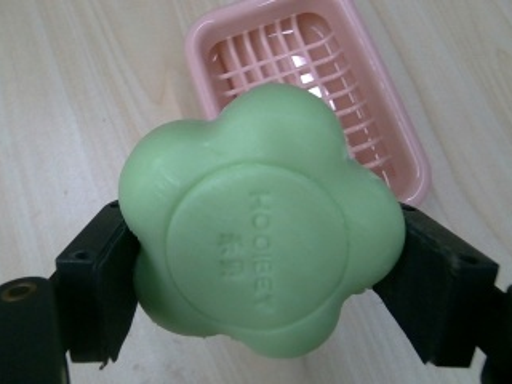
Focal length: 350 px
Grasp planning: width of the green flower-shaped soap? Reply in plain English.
From the image, the width of the green flower-shaped soap is estimated at 5.7 cm.
